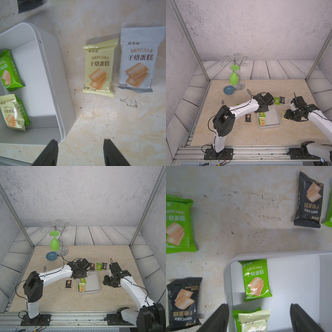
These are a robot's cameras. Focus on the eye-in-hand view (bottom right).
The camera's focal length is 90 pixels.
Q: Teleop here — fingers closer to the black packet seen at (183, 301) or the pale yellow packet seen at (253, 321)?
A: pale yellow packet
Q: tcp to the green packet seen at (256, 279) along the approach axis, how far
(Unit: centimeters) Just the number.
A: 5.2
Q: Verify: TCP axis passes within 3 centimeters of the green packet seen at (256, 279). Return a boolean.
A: True
